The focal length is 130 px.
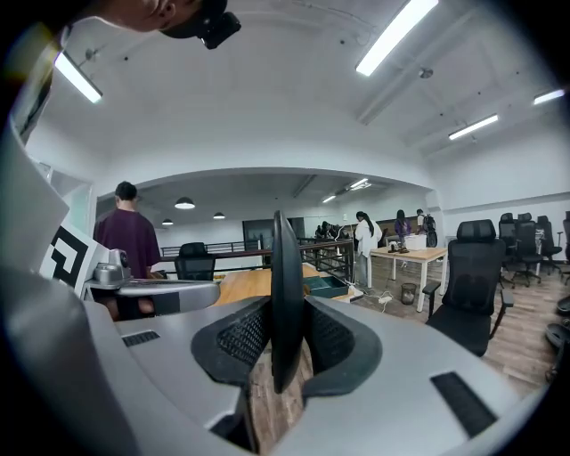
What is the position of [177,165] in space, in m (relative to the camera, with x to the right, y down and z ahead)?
(-1.713, -1.010, 1.638)

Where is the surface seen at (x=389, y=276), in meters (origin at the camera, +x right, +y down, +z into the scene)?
(2.468, 1.130, 2.704)

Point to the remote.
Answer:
(287, 294)

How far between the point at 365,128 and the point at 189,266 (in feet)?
13.683

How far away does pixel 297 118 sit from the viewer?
204.4cm

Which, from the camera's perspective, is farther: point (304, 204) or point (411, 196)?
point (304, 204)

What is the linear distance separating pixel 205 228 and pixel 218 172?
19.476 ft

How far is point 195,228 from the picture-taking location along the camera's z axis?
6.529m

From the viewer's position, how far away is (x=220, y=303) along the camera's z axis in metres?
0.851

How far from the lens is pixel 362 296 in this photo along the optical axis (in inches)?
81.63

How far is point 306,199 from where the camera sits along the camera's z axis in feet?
24.018

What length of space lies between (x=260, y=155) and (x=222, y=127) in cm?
85.5

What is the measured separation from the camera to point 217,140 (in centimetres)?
176.7

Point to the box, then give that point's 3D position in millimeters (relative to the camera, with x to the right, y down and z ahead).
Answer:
(327, 286), at (274, 389, 867)

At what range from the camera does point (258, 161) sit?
74.57 inches

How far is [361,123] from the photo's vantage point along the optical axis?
7.713ft

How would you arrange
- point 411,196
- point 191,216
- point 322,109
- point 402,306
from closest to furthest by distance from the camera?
point 402,306, point 322,109, point 411,196, point 191,216

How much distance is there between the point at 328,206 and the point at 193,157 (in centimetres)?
666.4

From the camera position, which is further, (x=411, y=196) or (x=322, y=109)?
(x=411, y=196)
